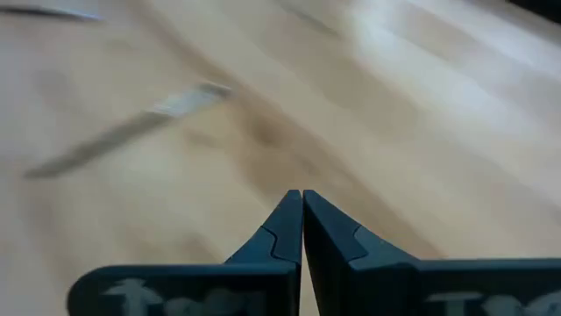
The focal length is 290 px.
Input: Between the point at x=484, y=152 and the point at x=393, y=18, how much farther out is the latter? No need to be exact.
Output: 0.06 m.
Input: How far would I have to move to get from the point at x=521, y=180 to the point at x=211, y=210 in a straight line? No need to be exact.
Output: 0.20 m.
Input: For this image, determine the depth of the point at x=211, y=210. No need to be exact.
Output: 0.19 m.
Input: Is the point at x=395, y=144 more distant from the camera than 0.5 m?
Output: No.
